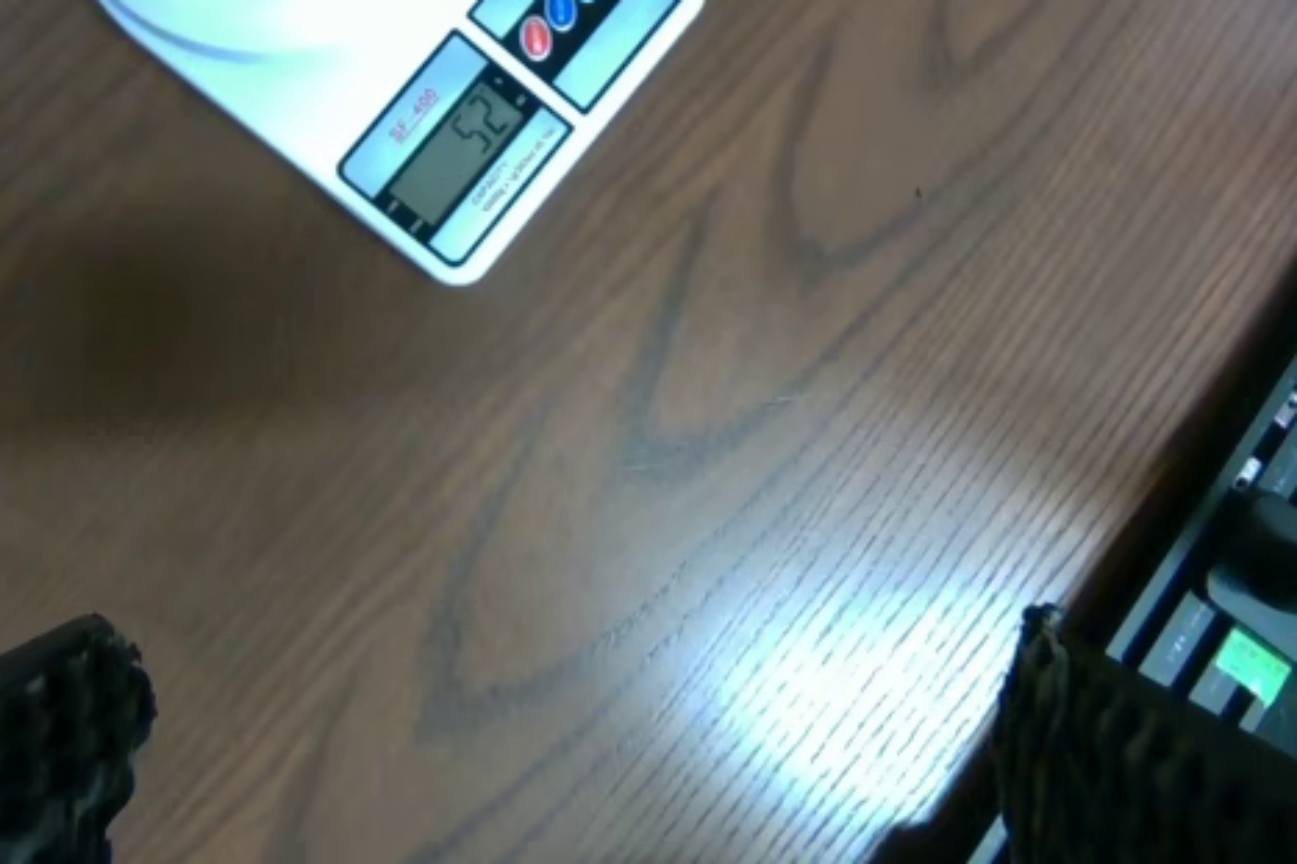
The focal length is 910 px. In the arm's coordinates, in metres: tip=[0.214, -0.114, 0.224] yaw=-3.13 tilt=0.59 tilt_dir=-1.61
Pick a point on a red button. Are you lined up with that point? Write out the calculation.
Red button: pixel (537, 34)
Going straight down, the gripper lands at: (553, 543)
Error right in the image ≈ -0.008 m
Error up in the image ≈ 0.183 m
Image right, in the arm's axes = (cos(yaw), sin(yaw)) = (cos(-3.13), sin(-3.13)) = (-1.000, -0.012)
Image up, in the arm's axes = (-sin(yaw), cos(yaw)) = (0.012, -1.000)
Move = error right * image right + error up * image up = -0.008 * (-1.000, -0.012) + 0.183 * (0.012, -1.000) = (0.010, -0.183) m
Goal = tip + move = (0.214, -0.114) + (0.010, -0.183) = (0.224, -0.297) m
Distance to move = sqrt(0.010^2 + (-0.183)^2) = 0.183 m
Lined up (within 0.02 m)? 0.183 >= 0.02, so no
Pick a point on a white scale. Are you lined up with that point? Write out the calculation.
White scale: pixel (434, 62)
Going straight down, the gripper lands at: (553, 543)
Error right in the image ≈ -0.044 m
Error up in the image ≈ 0.170 m
Image right, in the arm's axes = (cos(yaw), sin(yaw)) = (cos(-3.13), sin(-3.13)) = (-1.000, -0.012)
Image up, in the arm's axes = (-sin(yaw), cos(yaw)) = (0.012, -1.000)
Move = error right * image right + error up * image up = -0.044 * (-1.000, -0.012) + 0.170 * (0.012, -1.000) = (0.046, -0.169) m
Goal = tip + move = (0.214, -0.114) + (0.046, -0.169) = (0.260, -0.283) m
Distance to move = sqrt(0.046^2 + (-0.169)^2) = 0.175 m
Lined up (within 0.02 m)? 0.175 >= 0.02, so no
